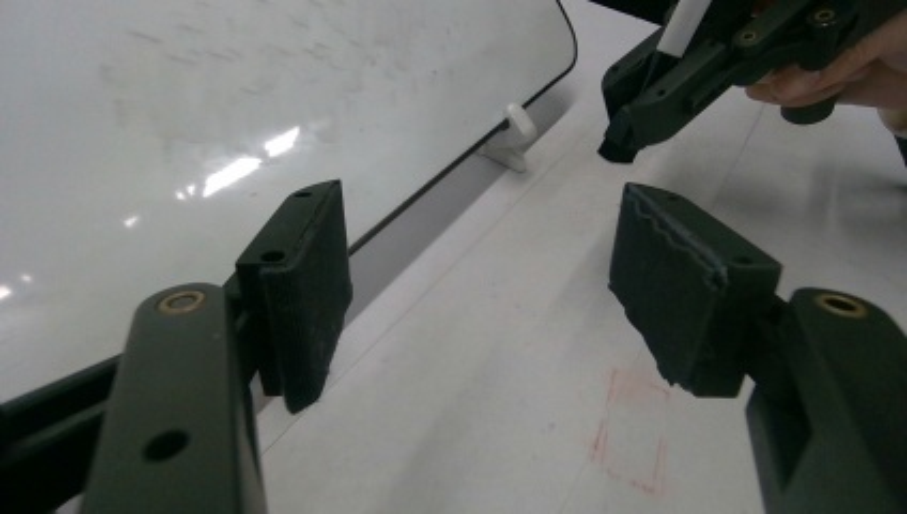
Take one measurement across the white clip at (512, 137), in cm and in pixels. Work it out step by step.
Real size ≈ 3.4 cm
Opposite edges: (500, 163), (525, 113)
Apparent size = √((525 - 500)² + (163 - 113)²) = 56 px
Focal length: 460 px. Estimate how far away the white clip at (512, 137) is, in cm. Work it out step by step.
Distance from the camera = focal length · real size / apparent size = 460 · 3.4 / 56 = 27.9 cm
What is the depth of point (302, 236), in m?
0.087
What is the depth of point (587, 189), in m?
0.278
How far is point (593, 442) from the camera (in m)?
0.176
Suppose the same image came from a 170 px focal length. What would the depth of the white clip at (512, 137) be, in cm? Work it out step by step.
Distance from the camera = focal length · real size / apparent size = 170 · 3.4 / 56 = 10.3 cm
